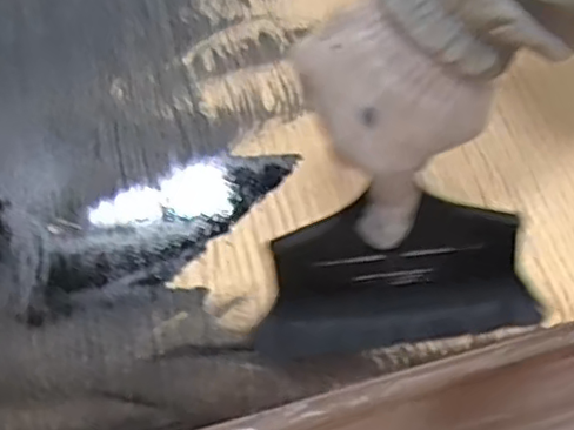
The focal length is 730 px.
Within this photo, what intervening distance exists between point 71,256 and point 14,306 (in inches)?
1.95

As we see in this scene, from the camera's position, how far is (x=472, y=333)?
0.474 metres

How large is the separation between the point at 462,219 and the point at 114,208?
25.4 cm

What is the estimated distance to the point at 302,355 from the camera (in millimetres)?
467

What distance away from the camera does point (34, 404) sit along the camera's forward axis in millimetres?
464

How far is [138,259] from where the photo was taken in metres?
0.520

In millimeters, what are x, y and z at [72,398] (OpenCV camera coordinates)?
(-135, 116, 465)

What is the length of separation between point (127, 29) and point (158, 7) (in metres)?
0.035

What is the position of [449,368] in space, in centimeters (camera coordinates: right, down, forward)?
(10.6, 10.0, 47.3)

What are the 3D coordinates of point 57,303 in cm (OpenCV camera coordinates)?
(-15.6, 6.0, 50.4)

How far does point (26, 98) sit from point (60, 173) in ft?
0.288

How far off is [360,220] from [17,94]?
0.328 m

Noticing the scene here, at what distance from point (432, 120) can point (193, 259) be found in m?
0.223

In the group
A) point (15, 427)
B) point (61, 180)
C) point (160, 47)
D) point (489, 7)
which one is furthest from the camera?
point (160, 47)

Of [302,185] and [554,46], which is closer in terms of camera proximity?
[554,46]

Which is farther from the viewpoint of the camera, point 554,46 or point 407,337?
point 407,337

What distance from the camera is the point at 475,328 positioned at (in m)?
0.475

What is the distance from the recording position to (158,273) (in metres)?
0.512

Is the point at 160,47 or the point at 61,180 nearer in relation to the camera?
the point at 61,180

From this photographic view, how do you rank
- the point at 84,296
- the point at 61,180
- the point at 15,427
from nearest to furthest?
the point at 15,427, the point at 84,296, the point at 61,180

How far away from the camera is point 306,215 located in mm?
528

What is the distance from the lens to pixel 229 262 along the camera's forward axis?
51.4 centimetres

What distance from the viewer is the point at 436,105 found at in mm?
354
